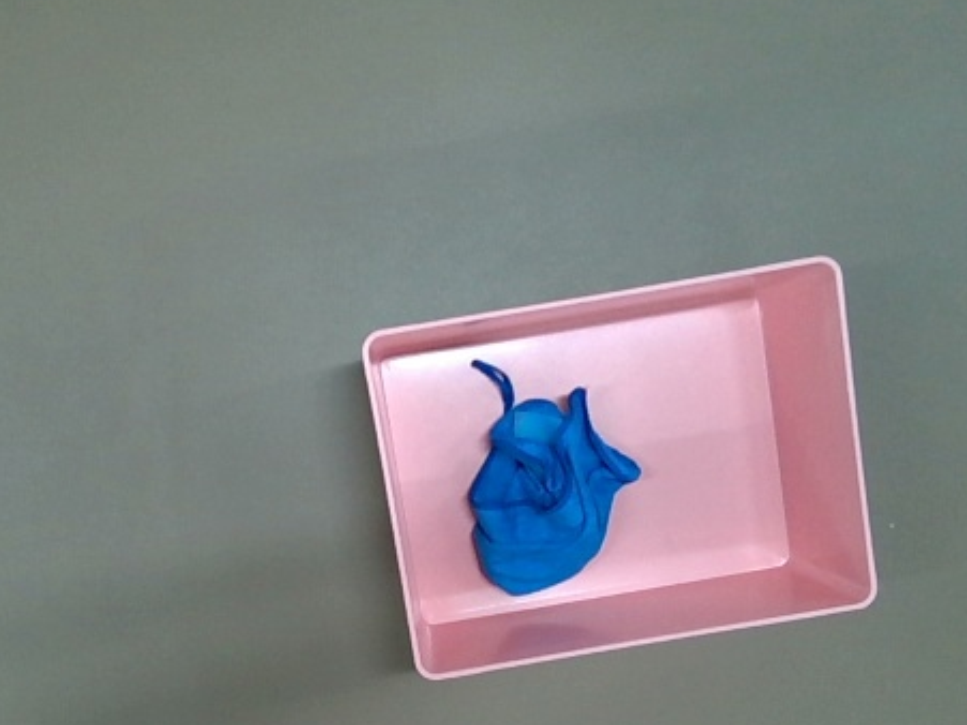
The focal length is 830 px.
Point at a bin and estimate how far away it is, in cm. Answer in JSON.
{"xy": [820, 436], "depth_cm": 58.8}
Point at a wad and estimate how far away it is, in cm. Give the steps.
Pixel: (541, 500)
Endpoints: (475, 477), (629, 482)
Span in pixels = sqrt((629 - 475)^2 + (482 - 477)^2) = 154 px
True span ≈ 11.9 cm
Distance from the camera = focal length * true span / span in pixels = 830 * 11.9 / 154 = 64.1 cm
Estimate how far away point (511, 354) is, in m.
0.644
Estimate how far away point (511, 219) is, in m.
0.631
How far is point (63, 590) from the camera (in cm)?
66.5
